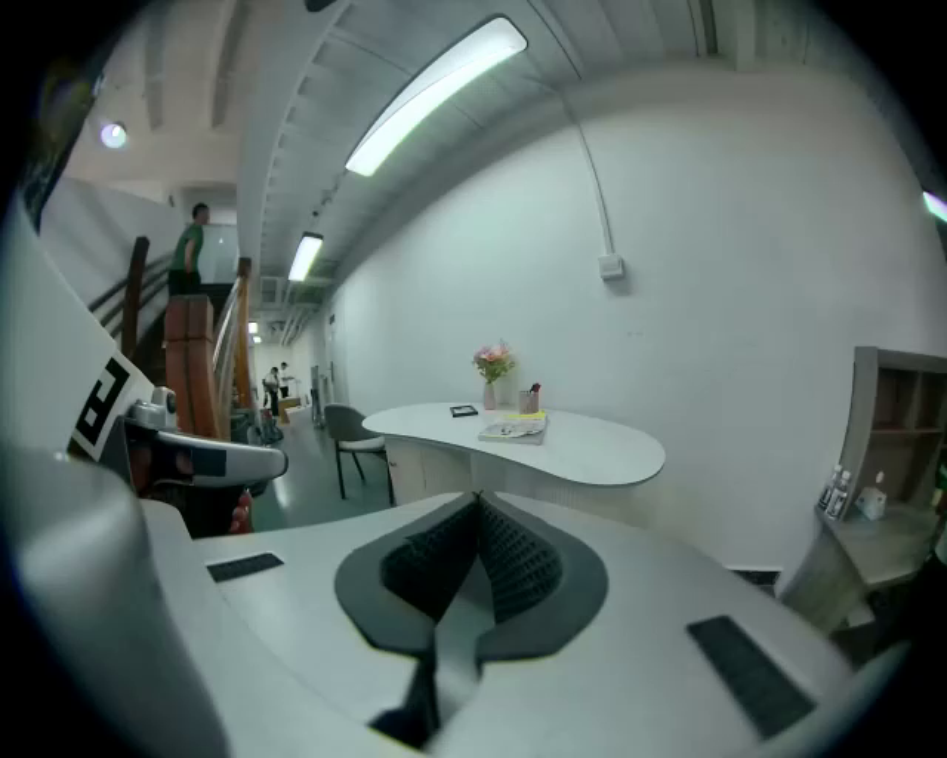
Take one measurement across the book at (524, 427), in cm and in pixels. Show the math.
Actual span: about 19.5 cm
Opposite edges: (487, 427), (546, 427)
Apparent span = 546 - 487 = 59 px
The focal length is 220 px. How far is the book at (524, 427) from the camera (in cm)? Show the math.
Depth = focal length * actual span / apparent span = 220 * 19.5 / 59 = 72.7 cm
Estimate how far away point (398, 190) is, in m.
1.702
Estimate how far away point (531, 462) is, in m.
0.517
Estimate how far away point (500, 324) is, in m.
1.149
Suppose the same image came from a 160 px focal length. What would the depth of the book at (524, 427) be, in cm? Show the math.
Depth = focal length * actual span / apparent span = 160 * 19.5 / 59 = 52.9 cm
